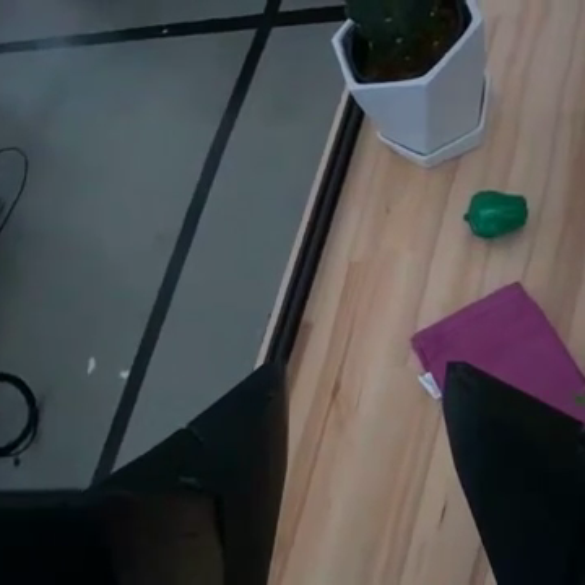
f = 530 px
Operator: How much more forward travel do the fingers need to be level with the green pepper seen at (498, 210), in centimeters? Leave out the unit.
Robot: 39.7
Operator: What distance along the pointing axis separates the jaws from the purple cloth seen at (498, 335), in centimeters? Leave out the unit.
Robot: 35.2
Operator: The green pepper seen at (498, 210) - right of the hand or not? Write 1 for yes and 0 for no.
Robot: 1
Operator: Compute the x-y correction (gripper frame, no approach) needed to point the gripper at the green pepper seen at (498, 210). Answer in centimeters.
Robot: right by 15.7, then down by 3.6
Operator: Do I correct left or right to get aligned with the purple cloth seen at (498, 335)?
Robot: right
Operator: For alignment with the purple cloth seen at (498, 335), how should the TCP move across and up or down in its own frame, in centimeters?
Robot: right by 15.5, then down by 14.5
